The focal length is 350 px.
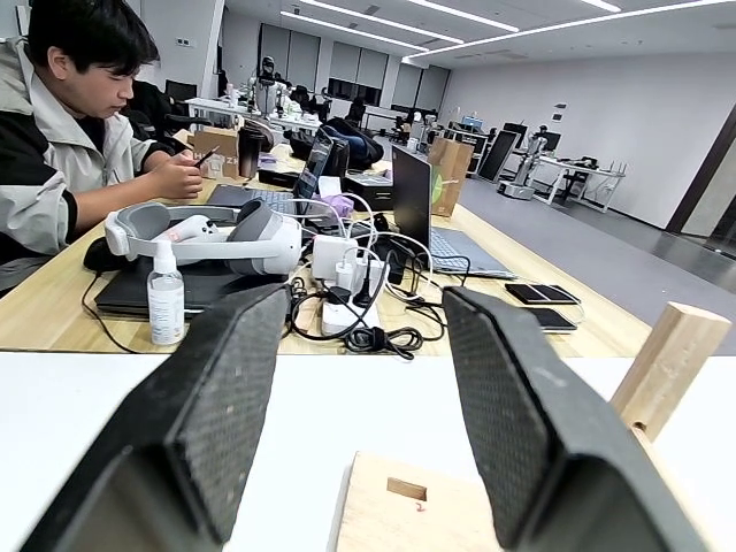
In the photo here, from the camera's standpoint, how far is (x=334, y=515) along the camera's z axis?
30.4cm

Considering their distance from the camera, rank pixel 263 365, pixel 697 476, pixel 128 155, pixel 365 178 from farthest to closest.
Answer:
pixel 365 178
pixel 128 155
pixel 697 476
pixel 263 365

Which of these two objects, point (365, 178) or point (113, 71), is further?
point (365, 178)

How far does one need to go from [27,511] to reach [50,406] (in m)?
0.109

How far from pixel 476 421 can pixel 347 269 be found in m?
0.525

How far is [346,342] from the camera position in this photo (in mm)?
506

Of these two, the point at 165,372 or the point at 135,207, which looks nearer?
the point at 165,372

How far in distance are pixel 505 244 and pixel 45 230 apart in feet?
4.014

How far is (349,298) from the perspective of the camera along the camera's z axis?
581mm

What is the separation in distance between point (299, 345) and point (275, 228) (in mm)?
209

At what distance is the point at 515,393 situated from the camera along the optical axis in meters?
0.060

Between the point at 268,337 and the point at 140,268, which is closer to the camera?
the point at 268,337

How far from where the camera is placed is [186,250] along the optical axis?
0.522 m

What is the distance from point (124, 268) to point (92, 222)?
283 millimetres

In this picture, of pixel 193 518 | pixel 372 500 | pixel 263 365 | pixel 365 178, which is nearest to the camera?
pixel 193 518

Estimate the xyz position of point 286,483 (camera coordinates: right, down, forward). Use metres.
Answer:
(-0.072, 0.182, 0.320)

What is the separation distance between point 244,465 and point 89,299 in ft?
1.872

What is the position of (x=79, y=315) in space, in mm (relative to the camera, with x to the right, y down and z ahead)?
(-387, 42, 473)

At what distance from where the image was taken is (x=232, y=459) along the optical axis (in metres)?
0.070

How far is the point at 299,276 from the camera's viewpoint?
2.216ft

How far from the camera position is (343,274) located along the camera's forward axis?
59.1 cm

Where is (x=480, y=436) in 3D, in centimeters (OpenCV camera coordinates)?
(2.5, 3.3, 7.6)

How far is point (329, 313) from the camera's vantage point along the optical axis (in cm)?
55.0
